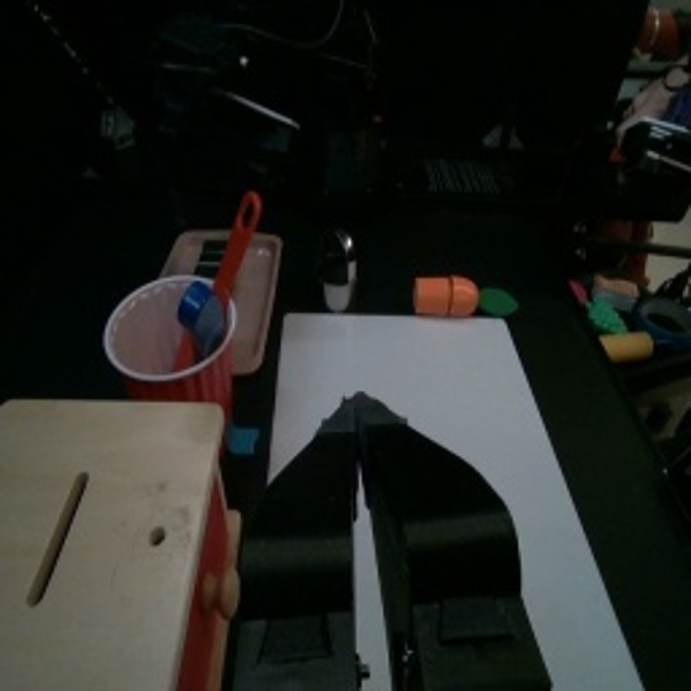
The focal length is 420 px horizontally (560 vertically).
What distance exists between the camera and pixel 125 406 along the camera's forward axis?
283 millimetres

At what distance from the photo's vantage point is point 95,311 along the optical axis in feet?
1.720

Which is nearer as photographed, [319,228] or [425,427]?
[425,427]

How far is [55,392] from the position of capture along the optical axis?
0.436 meters

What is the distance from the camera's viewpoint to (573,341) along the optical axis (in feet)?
1.620

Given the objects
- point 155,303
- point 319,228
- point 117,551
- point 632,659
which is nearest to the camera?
point 117,551

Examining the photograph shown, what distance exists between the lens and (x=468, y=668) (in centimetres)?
6.6

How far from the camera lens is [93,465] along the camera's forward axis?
0.833 ft

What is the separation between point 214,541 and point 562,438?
325 millimetres

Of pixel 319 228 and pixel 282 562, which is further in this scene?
pixel 319 228

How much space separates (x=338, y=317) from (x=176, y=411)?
0.263 m

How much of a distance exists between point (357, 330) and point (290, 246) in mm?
184

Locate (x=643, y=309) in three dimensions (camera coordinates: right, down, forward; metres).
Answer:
(0.547, -0.052, 0.760)

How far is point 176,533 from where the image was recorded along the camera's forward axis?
0.233 metres

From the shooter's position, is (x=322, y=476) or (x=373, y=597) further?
(x=373, y=597)

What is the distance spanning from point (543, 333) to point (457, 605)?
1.592ft

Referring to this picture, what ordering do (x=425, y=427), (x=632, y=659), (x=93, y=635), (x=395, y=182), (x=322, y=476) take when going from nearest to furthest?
1. (x=322, y=476)
2. (x=93, y=635)
3. (x=632, y=659)
4. (x=425, y=427)
5. (x=395, y=182)

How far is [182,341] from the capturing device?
14.93 inches

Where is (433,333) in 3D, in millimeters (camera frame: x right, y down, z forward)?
(102, -12, 498)

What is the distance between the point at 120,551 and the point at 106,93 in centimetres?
82.0

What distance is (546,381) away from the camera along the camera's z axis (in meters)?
0.450

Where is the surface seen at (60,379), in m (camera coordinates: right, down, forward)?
(-0.312, 0.027, 0.449)

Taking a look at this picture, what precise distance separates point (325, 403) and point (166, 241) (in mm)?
366
